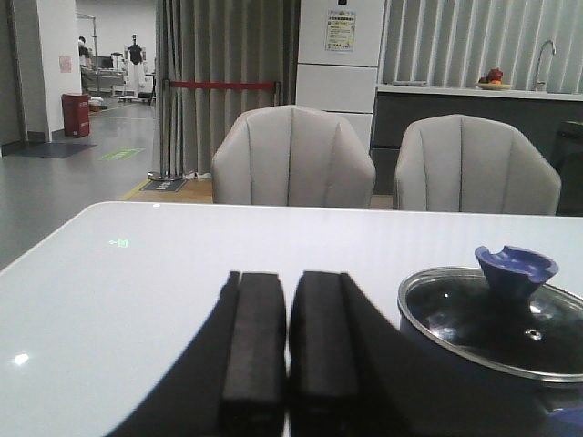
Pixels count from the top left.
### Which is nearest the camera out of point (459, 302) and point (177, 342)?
point (459, 302)

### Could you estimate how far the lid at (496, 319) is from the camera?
34.5 centimetres

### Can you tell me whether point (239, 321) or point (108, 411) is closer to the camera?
point (239, 321)

